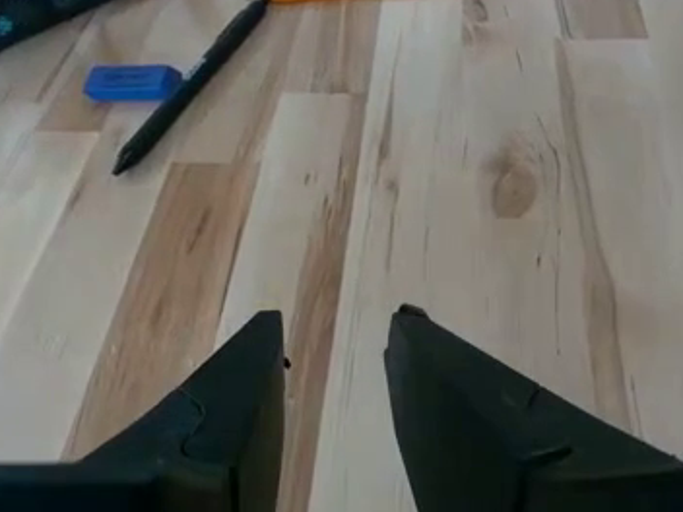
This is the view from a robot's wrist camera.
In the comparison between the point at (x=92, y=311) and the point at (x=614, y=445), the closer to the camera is the point at (x=614, y=445).
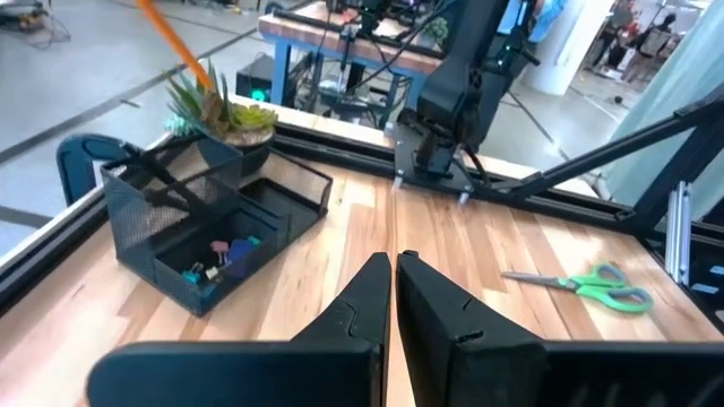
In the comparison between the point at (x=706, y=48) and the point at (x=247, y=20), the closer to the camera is the point at (x=706, y=48).
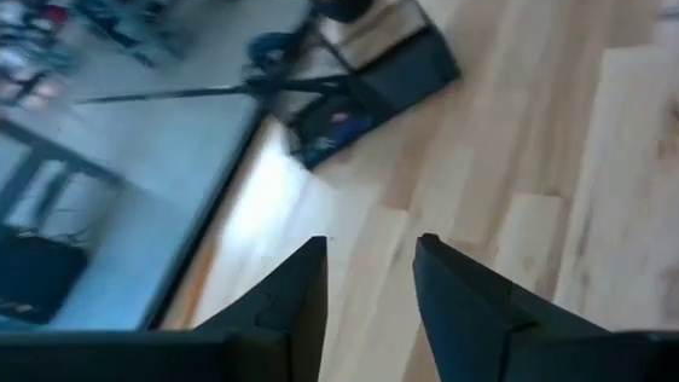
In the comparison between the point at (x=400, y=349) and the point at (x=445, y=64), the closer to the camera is the point at (x=400, y=349).
